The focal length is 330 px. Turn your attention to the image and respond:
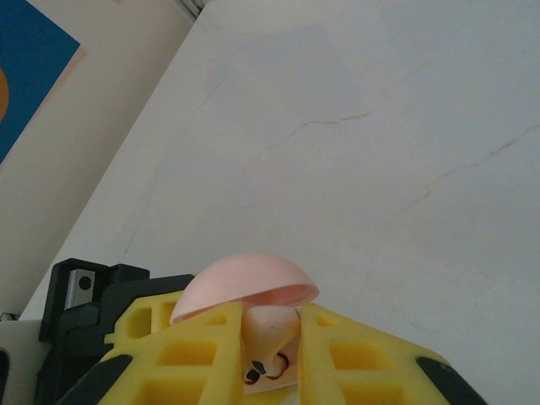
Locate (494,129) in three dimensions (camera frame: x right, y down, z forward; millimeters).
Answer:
(170, -55, 247)

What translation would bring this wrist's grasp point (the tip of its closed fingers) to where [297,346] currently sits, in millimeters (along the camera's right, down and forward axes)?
(7, 8, 2)

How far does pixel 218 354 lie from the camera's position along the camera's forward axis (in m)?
0.065

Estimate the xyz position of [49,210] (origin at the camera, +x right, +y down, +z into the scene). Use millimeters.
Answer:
(-406, 15, 609)

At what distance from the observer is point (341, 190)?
30.0cm

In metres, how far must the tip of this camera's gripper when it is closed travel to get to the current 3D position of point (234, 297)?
0.013

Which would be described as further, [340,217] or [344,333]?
[340,217]

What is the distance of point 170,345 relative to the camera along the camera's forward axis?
0.069 metres

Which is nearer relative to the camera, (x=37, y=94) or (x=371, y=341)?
(x=371, y=341)

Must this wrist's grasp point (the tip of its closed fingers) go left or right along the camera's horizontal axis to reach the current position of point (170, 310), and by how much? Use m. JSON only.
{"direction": "left", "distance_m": 0.037}

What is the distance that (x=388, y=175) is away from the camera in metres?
0.279

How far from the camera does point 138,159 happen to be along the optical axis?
549 mm

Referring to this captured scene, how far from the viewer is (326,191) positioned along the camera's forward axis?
30.9cm

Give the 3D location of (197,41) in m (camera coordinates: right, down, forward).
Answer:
(-0.137, -0.308, 0.631)

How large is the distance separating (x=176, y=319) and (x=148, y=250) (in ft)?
1.158

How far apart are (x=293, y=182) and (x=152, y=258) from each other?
0.680ft

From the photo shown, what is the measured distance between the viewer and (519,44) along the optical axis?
26.5 cm

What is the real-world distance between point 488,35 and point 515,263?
0.663 feet

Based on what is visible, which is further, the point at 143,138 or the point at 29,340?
the point at 143,138

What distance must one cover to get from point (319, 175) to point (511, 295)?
7.01 inches

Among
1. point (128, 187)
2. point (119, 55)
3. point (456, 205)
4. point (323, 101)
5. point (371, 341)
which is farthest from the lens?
point (119, 55)

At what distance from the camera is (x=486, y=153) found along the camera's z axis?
0.796 feet

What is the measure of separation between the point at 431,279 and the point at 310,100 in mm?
234

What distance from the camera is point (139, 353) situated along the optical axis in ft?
0.210

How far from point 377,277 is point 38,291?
0.566 meters

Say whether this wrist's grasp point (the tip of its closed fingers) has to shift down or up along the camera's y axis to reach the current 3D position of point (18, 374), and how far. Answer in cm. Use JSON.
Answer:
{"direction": "down", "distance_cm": 3.0}

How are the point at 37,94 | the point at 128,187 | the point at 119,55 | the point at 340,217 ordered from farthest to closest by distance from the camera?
the point at 119,55 > the point at 37,94 > the point at 128,187 > the point at 340,217
